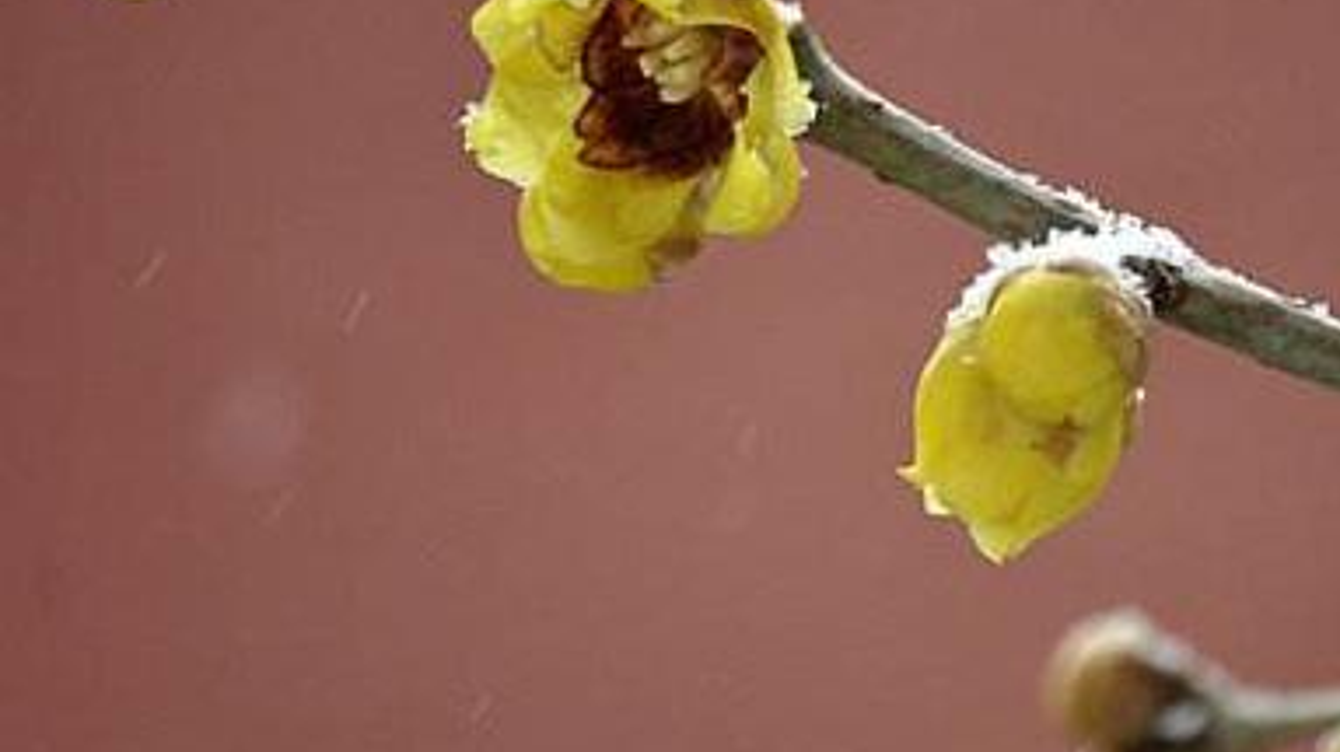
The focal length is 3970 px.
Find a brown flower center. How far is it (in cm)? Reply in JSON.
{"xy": [663, 92], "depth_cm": 23.3}
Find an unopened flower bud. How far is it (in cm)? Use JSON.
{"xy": [1030, 403], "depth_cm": 22.5}
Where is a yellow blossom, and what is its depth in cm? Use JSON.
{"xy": [638, 92], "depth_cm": 23.3}
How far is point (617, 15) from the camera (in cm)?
23.3
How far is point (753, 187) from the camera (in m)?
0.23
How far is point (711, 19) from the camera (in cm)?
23.2
